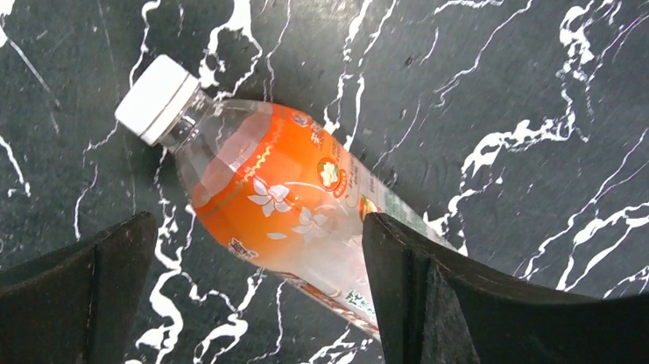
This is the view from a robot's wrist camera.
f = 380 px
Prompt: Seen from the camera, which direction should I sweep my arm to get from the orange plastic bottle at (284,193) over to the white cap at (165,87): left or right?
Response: left

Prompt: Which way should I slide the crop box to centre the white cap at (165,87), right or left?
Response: left

